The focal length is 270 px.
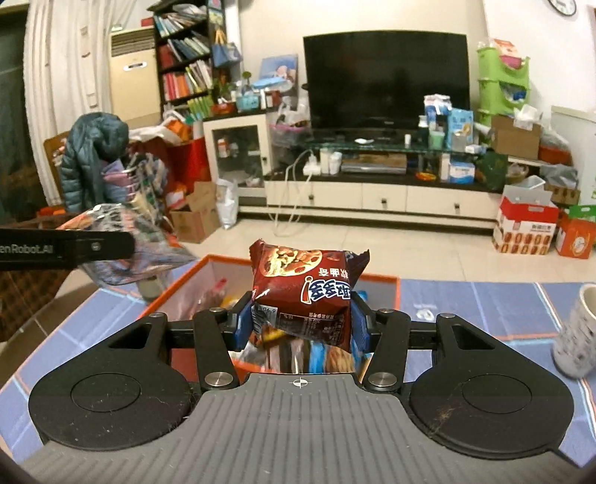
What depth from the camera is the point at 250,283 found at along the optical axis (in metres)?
0.402

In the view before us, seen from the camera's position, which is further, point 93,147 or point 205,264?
point 93,147

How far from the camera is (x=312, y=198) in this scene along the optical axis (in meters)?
1.582

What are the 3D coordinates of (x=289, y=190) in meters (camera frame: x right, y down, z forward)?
(-0.083, -0.244, 1.606)

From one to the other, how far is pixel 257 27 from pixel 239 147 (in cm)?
108.8

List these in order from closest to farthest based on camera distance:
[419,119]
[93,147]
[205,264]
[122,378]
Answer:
[122,378] → [205,264] → [93,147] → [419,119]

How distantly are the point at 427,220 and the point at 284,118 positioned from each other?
1035 millimetres

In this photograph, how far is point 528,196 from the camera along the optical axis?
109.8 cm

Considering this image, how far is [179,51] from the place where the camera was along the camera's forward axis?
5.662 ft

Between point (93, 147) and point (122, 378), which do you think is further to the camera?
point (93, 147)

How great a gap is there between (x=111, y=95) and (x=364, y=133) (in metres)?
2.080

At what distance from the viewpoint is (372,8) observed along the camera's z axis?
4.872ft

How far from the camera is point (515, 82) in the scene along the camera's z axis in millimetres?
1157

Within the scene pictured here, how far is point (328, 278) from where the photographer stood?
13.2 centimetres

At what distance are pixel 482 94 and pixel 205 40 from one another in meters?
2.032

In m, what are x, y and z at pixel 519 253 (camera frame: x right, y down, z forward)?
(1.149, 0.112, 1.161)

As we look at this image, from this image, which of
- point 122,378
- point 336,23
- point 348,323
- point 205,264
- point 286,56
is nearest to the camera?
point 122,378

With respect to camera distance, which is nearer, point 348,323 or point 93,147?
point 348,323

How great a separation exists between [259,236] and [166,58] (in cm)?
176.1

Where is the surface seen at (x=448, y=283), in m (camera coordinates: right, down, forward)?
(0.266, 0.093, 0.459)

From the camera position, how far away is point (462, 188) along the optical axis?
4.192 ft

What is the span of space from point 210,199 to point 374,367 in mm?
1681

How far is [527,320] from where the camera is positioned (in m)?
0.337
